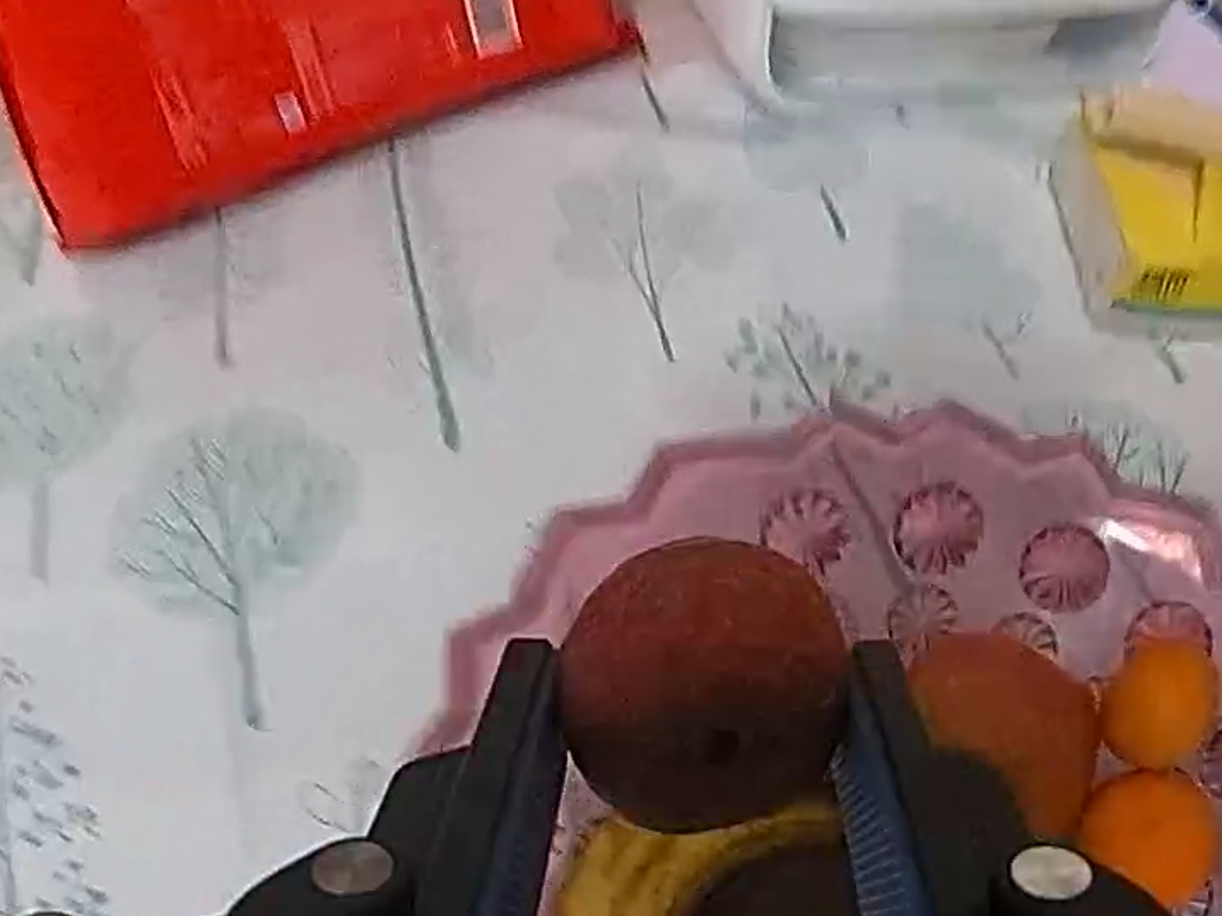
**With a single light equally far from each, which of the dark round fruit at x=703, y=672 or the yellow tissue box at x=1178, y=241 would shade a tinier patch of the surface behind it?
a: the dark round fruit
b: the yellow tissue box**
a

**In standard image coordinates, is the x value of the yellow tissue box at x=1178, y=241 less than half the image width?
a: no
b: yes**
a

